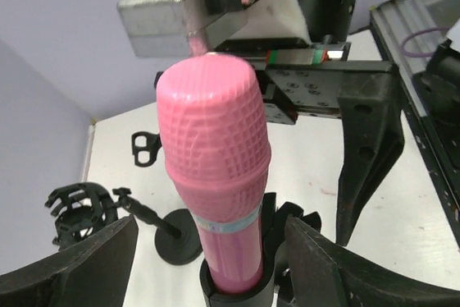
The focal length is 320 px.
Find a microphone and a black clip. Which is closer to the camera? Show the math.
Microphone: at (210, 106), depth ≈ 9.7 cm
Black clip: at (153, 144), depth ≈ 48.9 cm
Compare the depths: 9.7 < 48.9
Answer: microphone
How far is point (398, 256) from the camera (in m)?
0.471
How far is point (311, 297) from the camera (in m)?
0.107
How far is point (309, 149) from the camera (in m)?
0.600
